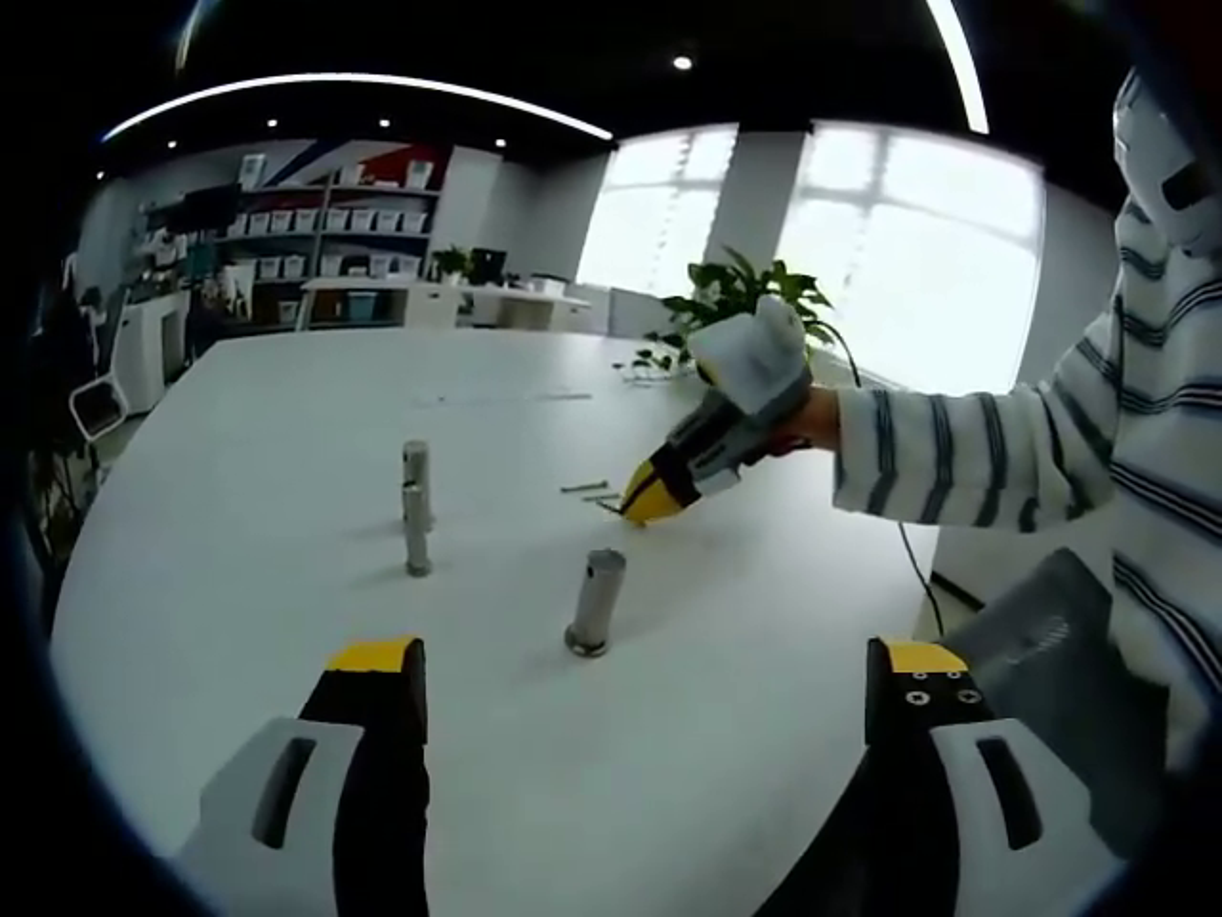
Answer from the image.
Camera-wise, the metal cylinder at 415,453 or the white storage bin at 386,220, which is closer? That would be the metal cylinder.
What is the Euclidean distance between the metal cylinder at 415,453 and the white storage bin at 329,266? About 5223 millimeters apart.
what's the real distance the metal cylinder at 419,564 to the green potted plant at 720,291 About 894 millimeters apart.
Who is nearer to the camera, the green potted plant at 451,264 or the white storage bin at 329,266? Pretty sure it's the green potted plant.
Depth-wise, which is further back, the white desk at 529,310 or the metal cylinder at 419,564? The white desk lies farther out.
